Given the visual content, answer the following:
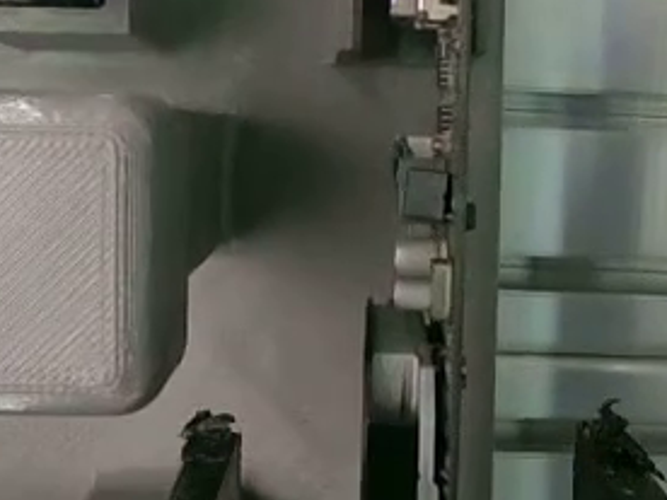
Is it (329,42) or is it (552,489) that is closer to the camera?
(329,42)

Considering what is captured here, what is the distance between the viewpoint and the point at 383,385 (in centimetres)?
15.4

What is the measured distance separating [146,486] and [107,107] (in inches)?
6.45

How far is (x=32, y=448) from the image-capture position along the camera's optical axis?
0.229 metres

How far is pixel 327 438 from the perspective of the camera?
0.230 m

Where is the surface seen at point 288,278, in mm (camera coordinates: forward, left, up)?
(225, 10, -6)

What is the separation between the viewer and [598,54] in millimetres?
223

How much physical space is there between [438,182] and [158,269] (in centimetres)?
7.4

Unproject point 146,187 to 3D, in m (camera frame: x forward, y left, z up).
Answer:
(0.083, 0.016, 0.006)

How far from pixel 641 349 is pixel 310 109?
0.100 meters

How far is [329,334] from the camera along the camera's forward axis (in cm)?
22.7

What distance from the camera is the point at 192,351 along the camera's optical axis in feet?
0.745

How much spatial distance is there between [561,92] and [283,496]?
11.7 cm

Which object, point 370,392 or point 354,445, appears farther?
point 354,445

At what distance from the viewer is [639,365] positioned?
0.234 meters

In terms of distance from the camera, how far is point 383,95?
21.9 cm

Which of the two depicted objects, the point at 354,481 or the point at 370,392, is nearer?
the point at 370,392

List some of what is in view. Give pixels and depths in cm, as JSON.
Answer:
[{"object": "gpu", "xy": [431, 262], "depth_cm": 15.0}]
